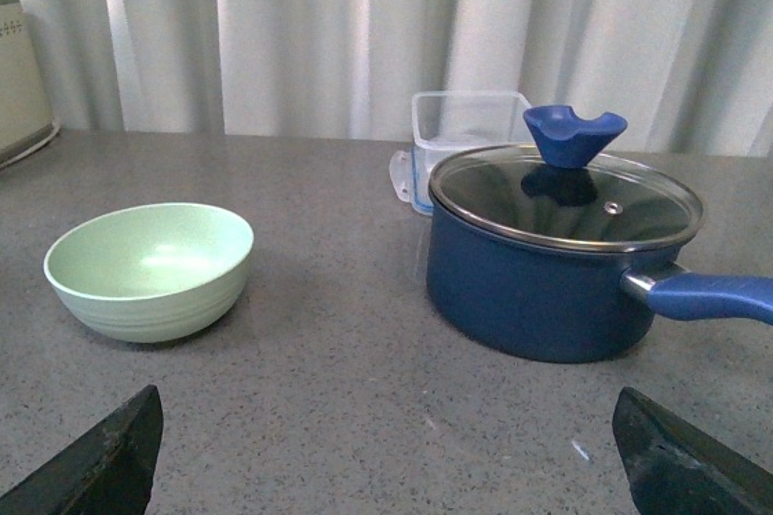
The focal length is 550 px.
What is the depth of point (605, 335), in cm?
33.5
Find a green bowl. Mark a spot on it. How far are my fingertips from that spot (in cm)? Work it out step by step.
Where the fingertips would meet: pixel (375, 401), depth ~ 10.0 cm
Green bowl: pixel (149, 271), depth ~ 42.3 cm
Forward = object depth - fingertip depth = 42.3 - 10.0 = 32.3 cm
Right of the fingertips ~ -14.9 cm
Down from the fingertips ~ -2.7 cm
Total distance = sqrt(forward**2 + right**2 + down**2) = sqrt(32.3**2 + (-14.9)**2 + (-2.7)**2) = 35.7 cm
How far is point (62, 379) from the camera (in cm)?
33.6
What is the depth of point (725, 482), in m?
0.07
